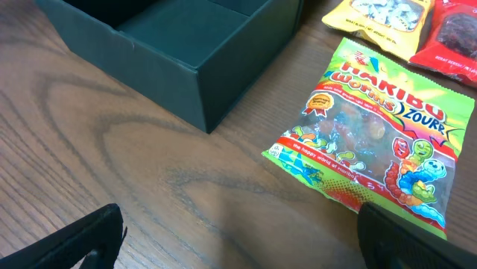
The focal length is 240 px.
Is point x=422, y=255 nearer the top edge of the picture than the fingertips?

no

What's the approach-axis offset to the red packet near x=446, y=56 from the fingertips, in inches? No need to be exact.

7 inches

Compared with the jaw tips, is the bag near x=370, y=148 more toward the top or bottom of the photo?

top

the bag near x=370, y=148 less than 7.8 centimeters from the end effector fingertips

no

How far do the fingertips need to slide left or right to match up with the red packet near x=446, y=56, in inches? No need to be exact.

right 8 inches

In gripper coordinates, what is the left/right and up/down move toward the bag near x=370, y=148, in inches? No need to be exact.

right 4 inches and down 1 inch

